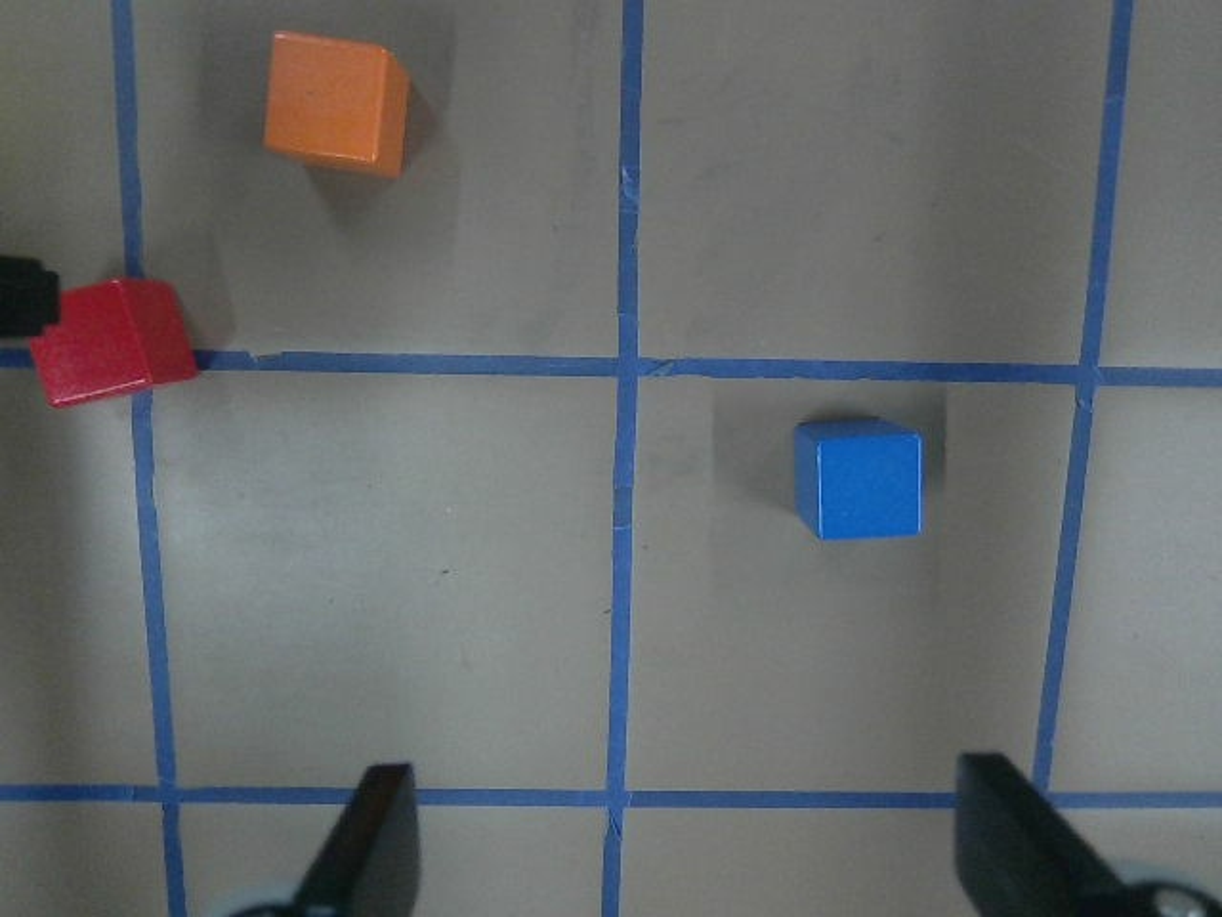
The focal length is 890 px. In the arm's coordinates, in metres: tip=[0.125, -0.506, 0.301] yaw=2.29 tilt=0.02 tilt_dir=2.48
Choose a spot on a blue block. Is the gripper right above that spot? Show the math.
Blue block: pixel (854, 467)
Where the gripper would land: (628, 508)
Error right in the image ≈ 0.103 m
Error up in the image ≈ 0.024 m
Image right, in the arm's axes = (cos(yaw), sin(yaw)) = (cos(2.29), sin(2.29)) = (-0.659, 0.752)
Image up, in the arm's axes = (-sin(yaw), cos(yaw)) = (-0.752, -0.659)
Move = error right * image right + error up * image up = 0.103 * (-0.659, 0.752) + 0.024 * (-0.752, -0.659) = (-0.086, 0.062) m
New position = tip + move = (0.125, -0.506) + (-0.086, 0.062) = (0.039, -0.444) m
Distance to move = sqrt((-0.086)^2 + 0.062^2) = 0.106 m
Lined up (within 0.02 m)? 0.106 >= 0.02, so no
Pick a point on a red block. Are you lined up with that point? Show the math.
Red block: pixel (117, 342)
Where the gripper would land: (628, 508)
Error right in the image ≈ -0.225 m
Error up in the image ≈ 0.089 m
Image right, in the arm's axes = (cos(yaw), sin(yaw)) = (cos(2.29), sin(2.29)) = (-0.659, 0.752)
Image up, in the arm's axes = (-sin(yaw), cos(yaw)) = (-0.752, -0.659)
Move = error right * image right + error up * image up = -0.225 * (-0.659, 0.752) + 0.089 * (-0.752, -0.659) = (0.081, -0.228) m
New position = tip + move = (0.125, -0.506) + (0.081, -0.228) = (0.206, -0.734) m
Distance to move = sqrt(0.081^2 + (-0.228)^2) = 0.242 m
Lined up (within 0.02 m)? 0.242 >= 0.02, so no
